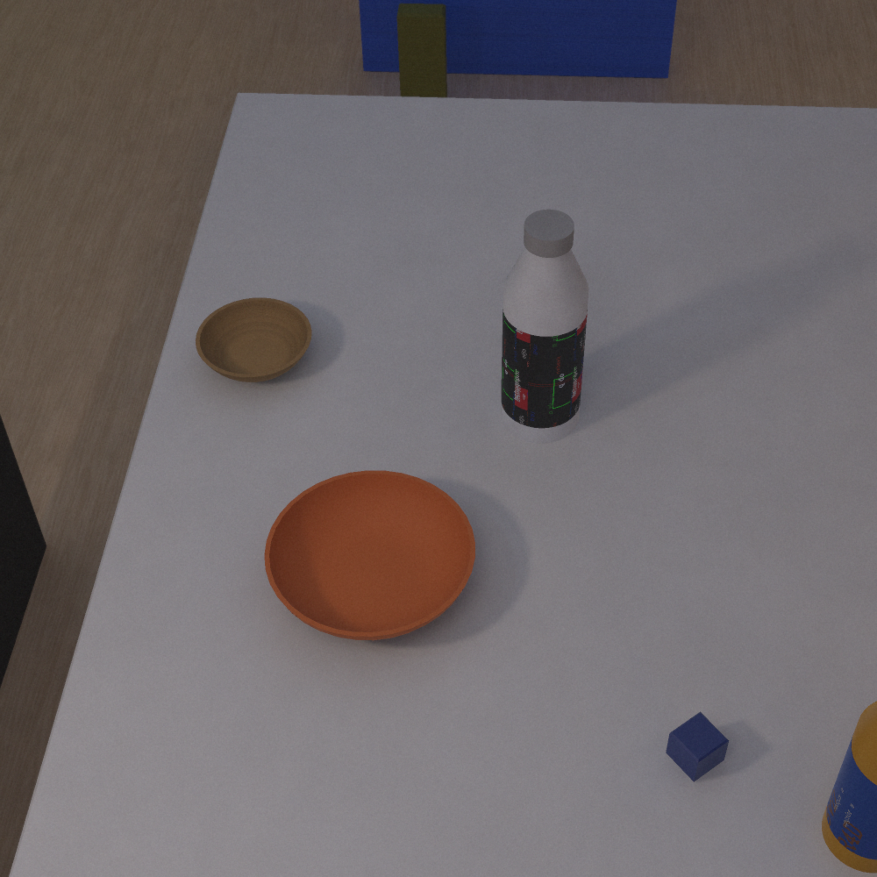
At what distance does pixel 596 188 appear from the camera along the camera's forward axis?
114.4 centimetres

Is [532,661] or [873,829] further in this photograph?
[532,661]

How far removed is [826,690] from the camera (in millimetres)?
821

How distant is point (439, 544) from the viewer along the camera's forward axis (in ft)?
2.906

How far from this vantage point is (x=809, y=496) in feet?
3.019

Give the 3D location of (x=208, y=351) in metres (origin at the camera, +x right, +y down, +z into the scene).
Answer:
(-0.162, -0.061, 1.002)

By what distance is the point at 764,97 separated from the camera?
2.396 meters

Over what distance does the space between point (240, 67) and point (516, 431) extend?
1.710m

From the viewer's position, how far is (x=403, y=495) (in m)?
0.901

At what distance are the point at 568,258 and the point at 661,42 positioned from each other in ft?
5.402

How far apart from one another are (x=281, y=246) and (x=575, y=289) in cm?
31.3

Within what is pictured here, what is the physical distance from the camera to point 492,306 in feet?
3.446

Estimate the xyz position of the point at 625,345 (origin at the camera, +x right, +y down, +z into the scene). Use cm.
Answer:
(13.4, -6.6, 101.9)

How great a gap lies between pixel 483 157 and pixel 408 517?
1.305 feet

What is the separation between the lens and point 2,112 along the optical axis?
2408mm

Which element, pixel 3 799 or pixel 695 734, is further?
pixel 3 799
